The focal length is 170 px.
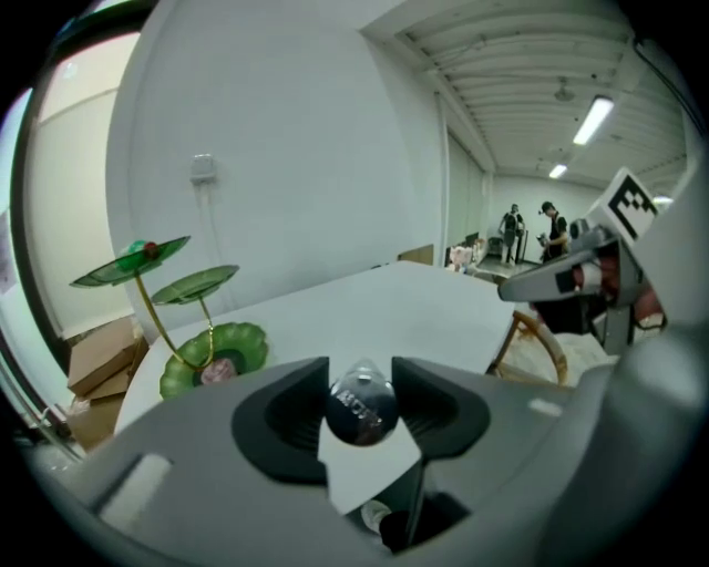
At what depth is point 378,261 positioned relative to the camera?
1.07 meters

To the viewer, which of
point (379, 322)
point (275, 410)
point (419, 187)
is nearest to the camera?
point (275, 410)

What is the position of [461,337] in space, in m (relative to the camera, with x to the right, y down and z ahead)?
(0.249, 0.142, 0.341)

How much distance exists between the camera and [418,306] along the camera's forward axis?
485 mm

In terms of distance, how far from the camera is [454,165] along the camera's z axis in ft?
7.01

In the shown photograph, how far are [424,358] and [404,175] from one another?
119.3cm

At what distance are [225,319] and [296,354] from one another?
1.051ft

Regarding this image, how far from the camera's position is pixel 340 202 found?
78.6 cm

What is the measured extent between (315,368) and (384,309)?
1.341 feet

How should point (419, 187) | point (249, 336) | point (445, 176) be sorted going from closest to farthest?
point (249, 336), point (419, 187), point (445, 176)

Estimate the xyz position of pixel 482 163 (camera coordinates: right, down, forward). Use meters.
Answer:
(3.186, -2.837, 3.090)

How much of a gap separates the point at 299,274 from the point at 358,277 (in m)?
0.27

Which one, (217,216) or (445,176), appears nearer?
(217,216)

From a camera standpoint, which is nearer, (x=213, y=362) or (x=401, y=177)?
(x=213, y=362)

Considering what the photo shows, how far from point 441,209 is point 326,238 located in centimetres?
144.6

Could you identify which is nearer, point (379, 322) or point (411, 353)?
point (411, 353)

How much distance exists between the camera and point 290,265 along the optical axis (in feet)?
2.29

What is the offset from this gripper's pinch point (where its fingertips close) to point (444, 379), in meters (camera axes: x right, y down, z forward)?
(0.034, -0.005, -0.044)

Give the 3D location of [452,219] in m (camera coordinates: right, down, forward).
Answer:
(1.594, -0.930, 2.432)

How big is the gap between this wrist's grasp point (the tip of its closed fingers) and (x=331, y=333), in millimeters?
302

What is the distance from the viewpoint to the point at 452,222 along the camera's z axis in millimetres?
2435

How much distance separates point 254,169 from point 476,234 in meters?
5.02

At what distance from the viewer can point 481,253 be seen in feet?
12.62

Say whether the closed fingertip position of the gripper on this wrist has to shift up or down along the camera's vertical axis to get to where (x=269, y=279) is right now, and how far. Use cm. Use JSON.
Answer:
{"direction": "up", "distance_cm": 4.1}

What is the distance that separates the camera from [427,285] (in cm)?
61.9

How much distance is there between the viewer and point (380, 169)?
0.91 metres

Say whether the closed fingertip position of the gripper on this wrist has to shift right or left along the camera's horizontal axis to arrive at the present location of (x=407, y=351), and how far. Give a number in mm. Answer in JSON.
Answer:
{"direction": "right", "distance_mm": 101}
